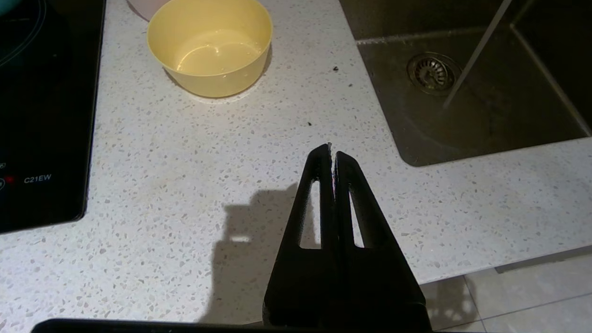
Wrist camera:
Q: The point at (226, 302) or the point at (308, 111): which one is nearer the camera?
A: It's the point at (226, 302).
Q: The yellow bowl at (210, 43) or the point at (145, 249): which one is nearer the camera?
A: It's the point at (145, 249).
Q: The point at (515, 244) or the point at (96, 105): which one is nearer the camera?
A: It's the point at (515, 244).
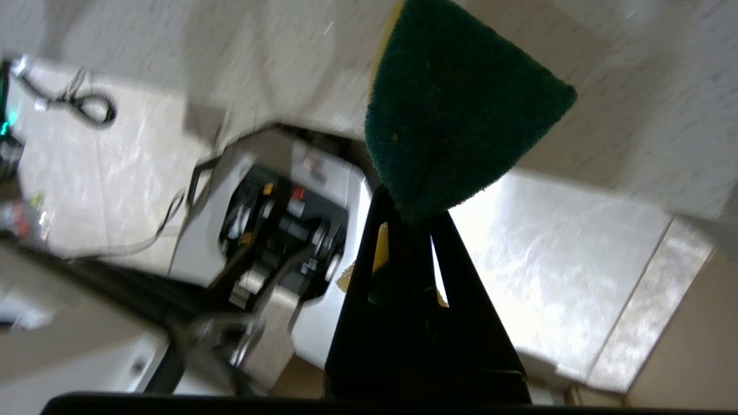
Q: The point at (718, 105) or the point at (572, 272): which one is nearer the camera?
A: It's the point at (718, 105).
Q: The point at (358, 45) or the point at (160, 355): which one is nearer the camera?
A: It's the point at (358, 45).
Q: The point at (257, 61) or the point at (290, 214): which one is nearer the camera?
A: It's the point at (257, 61).
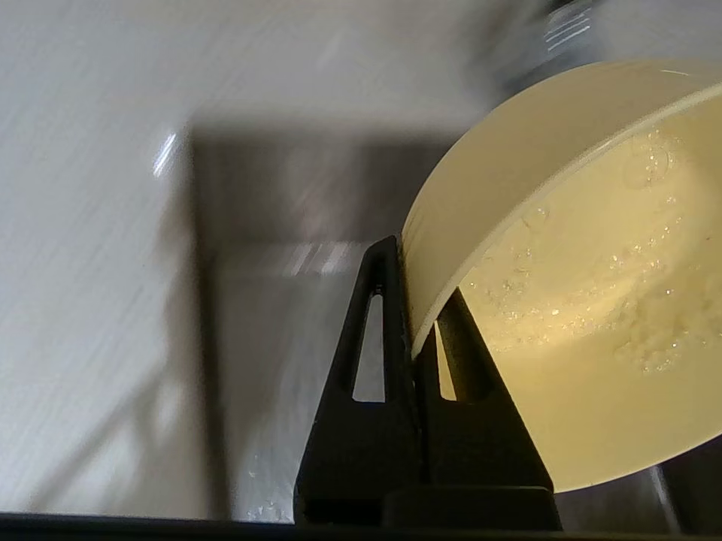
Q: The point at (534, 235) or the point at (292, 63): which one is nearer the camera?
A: It's the point at (534, 235).
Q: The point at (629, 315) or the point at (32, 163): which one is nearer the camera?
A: It's the point at (629, 315).
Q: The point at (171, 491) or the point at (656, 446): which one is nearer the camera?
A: It's the point at (656, 446).
